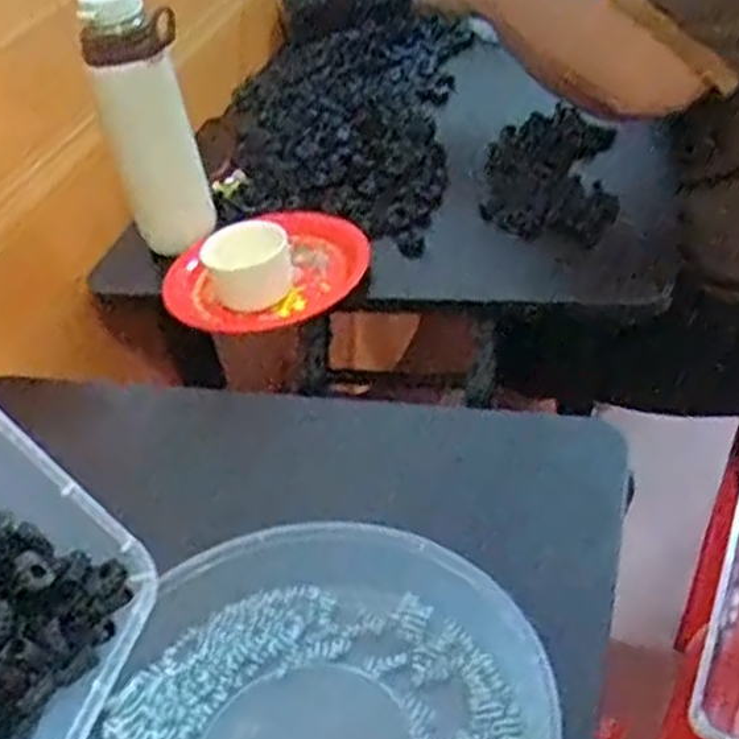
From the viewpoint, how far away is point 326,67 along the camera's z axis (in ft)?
3.356

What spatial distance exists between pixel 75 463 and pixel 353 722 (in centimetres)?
36.0

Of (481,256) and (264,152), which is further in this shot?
(264,152)

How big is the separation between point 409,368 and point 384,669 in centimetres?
45.6

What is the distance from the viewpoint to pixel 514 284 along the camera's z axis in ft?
2.474

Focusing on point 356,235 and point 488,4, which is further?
point 488,4

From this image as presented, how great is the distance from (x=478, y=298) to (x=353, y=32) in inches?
17.35

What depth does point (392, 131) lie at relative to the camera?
94.9 centimetres

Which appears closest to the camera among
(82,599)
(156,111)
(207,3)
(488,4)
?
(82,599)

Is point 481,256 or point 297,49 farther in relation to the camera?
point 297,49

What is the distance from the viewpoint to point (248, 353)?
3.148ft

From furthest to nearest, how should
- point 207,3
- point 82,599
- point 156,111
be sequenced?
1. point 207,3
2. point 156,111
3. point 82,599

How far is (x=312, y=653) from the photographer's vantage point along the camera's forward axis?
499 millimetres

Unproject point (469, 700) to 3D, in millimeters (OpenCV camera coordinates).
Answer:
(49, 161, 464)

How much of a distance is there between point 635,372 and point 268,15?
22.75 inches

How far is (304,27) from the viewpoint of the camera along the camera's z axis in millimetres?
1098

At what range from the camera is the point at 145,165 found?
0.815m

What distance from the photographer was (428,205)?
0.855 m

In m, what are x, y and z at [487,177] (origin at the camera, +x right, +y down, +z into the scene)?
(0.107, -0.174, 0.869)

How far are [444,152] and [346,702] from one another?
578mm

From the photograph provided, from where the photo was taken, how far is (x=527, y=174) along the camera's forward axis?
2.721 feet

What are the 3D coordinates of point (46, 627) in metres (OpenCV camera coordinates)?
(-0.159, 0.127, 0.472)

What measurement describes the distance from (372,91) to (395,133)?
10.0 centimetres
